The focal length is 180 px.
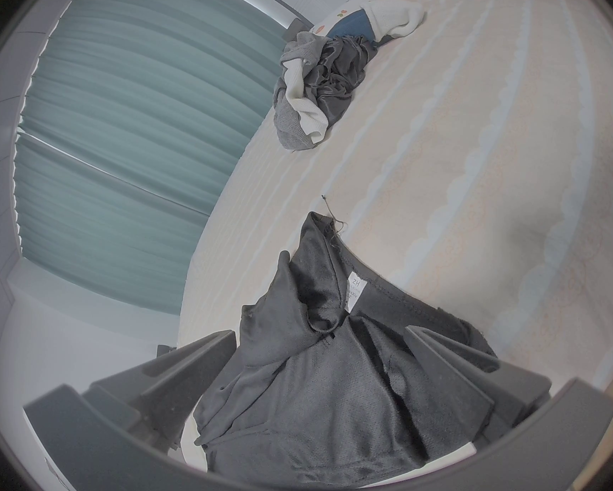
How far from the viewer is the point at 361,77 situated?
10.20 inches

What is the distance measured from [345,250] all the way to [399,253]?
5.5cm

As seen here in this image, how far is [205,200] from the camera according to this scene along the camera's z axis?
60.19 inches

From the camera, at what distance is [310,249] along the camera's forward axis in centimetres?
19.2

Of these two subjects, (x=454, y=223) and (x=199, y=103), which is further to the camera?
(x=199, y=103)

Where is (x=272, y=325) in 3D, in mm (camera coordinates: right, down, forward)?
(-38, 86, 191)

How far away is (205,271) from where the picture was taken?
27.95 inches

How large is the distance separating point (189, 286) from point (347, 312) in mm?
1197

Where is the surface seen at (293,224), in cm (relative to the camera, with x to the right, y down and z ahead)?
(-1.9, -3.1, 26.9)

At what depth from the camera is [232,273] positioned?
0.415 metres

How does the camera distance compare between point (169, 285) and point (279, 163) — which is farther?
point (169, 285)

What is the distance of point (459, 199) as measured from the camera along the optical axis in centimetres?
10.5

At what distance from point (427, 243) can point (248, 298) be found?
286mm

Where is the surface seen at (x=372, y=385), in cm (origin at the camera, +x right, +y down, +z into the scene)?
(4.2, 9.2, 9.9)

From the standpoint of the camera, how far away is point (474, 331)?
0.074 meters

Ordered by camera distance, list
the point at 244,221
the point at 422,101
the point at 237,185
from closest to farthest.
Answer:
the point at 422,101
the point at 244,221
the point at 237,185

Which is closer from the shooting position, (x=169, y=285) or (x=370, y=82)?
(x=370, y=82)

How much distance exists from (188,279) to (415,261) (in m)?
1.462

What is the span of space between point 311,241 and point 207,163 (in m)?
1.574

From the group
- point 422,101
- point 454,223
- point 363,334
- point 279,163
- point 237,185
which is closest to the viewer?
point 454,223

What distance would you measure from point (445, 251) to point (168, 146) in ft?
5.785

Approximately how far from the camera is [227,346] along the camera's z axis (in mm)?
82

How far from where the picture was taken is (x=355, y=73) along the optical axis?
26.1 centimetres
